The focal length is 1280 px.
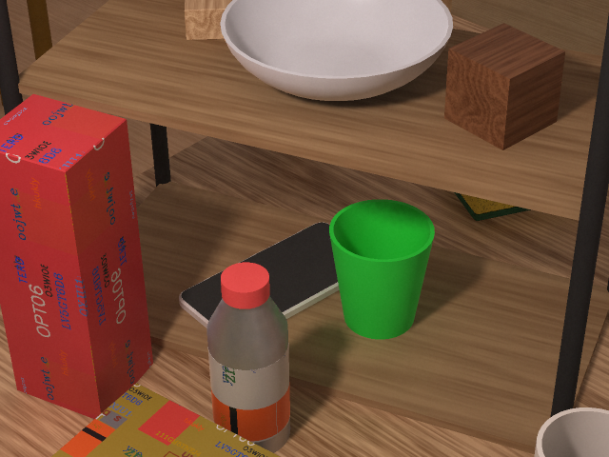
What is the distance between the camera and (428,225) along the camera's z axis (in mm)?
907

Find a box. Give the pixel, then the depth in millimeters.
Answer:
(70, 256), 792 millimeters

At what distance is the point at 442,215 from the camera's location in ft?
3.488

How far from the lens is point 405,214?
0.928 meters

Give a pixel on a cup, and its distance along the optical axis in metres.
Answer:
(381, 283), 0.888 metres

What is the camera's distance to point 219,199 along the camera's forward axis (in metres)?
1.074

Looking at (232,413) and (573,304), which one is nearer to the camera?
(573,304)

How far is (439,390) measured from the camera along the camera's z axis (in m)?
0.886

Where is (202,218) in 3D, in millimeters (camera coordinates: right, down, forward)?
(-84, -8, 1052)

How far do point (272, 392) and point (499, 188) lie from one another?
19.9 centimetres

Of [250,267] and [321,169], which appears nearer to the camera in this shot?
[250,267]

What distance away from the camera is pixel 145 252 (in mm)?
1016

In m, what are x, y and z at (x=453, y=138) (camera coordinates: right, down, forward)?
(0.092, -0.055, 0.787)

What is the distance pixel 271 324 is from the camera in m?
0.795

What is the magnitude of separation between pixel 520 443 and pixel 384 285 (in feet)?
0.463

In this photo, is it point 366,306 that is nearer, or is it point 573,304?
point 573,304

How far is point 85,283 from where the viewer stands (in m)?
0.805

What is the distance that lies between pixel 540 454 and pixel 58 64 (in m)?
0.411

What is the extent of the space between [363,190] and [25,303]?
35.4cm
